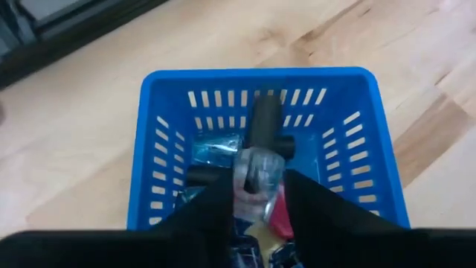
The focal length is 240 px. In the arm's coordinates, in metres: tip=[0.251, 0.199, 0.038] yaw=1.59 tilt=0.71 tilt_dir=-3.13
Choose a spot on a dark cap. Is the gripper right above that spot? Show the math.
Dark cap: at (285, 147)
Spot straight below the gripper: (261, 178)
Error right in the picture ≈ 0.013 m
Error up in the picture ≈ 0.018 m
Picture right, in the arm's axes = (cos(yaw), sin(yaw)) = (cos(1.59), sin(1.59)) = (-0.019, 1.000)
Picture up, in the arm's axes = (-sin(yaw), cos(yaw)) = (-1.000, -0.019)
Move = error right * picture right + error up * picture up = 0.013 * (-0.019, 1.000) + 0.018 * (-1.000, -0.019) = (-0.018, 0.013) m
Goal = tip + move = (0.251, 0.199) + (-0.018, 0.013) = (0.233, 0.212) m
Length of the move = sqrt((-0.018)^2 + 0.013^2) = 0.022 m
Lined up (within 0.02 m)? 0.022 >= 0.02, so no
